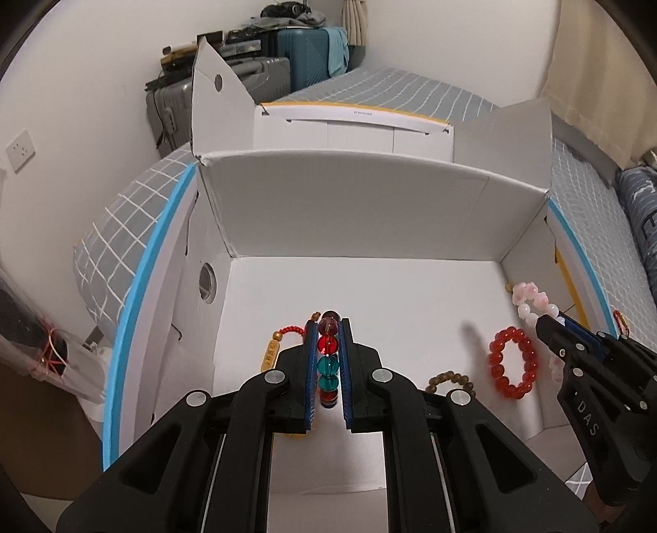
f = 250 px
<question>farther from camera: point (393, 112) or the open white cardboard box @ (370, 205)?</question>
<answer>point (393, 112)</answer>
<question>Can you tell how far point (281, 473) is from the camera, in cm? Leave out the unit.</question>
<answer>14.4</answer>
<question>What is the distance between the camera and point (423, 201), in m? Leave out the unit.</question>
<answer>0.199</answer>
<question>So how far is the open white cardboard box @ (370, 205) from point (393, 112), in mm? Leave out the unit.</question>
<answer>266</answer>
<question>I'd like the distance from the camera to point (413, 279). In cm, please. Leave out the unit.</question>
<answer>25.0</answer>
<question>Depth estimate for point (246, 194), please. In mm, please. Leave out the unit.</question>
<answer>188</answer>
